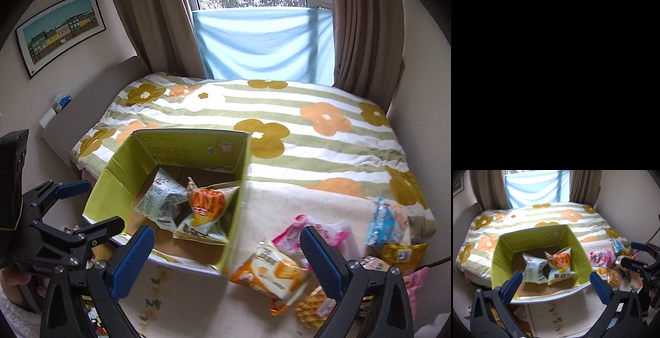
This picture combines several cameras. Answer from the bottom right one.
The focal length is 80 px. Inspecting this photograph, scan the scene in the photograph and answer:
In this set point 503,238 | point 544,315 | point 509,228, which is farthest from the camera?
point 509,228

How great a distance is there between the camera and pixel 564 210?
97.5 cm

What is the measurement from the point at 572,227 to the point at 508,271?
711 millimetres

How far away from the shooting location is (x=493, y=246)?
57.8 centimetres

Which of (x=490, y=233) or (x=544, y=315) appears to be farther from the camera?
(x=490, y=233)

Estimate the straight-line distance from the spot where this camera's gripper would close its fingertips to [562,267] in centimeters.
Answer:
14.8

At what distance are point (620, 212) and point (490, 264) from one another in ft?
5.101

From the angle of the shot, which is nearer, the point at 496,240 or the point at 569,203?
the point at 496,240

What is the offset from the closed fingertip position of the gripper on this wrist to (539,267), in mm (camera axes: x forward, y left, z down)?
(140, 61, 32)

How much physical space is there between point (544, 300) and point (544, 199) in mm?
1497

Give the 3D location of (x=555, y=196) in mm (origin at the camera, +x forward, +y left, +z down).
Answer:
(1244, 21, -961)

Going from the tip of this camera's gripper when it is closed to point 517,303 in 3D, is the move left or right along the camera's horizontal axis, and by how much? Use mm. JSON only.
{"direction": "left", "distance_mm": 98}

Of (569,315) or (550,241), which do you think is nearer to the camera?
(569,315)

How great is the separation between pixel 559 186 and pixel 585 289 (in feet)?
4.933

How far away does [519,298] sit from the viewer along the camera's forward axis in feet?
0.768

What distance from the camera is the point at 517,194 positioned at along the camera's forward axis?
1.018m

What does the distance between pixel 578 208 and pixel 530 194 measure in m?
0.856

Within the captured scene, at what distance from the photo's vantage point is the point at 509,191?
90.9 cm

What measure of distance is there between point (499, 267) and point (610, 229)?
3.569ft

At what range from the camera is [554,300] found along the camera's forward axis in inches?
6.48

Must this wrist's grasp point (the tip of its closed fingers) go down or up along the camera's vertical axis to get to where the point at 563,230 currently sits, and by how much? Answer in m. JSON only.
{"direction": "up", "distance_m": 0.116}

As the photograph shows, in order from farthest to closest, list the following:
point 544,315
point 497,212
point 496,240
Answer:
point 497,212 → point 496,240 → point 544,315

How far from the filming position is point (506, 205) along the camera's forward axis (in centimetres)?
103.5

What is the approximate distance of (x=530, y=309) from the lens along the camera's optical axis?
0.228 metres

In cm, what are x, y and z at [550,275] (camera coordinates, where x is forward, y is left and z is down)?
(30.1, 2.5, 10.2)

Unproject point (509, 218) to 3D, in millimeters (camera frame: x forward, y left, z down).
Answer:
(821, 585, -381)

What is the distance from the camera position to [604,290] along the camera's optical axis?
6.7cm
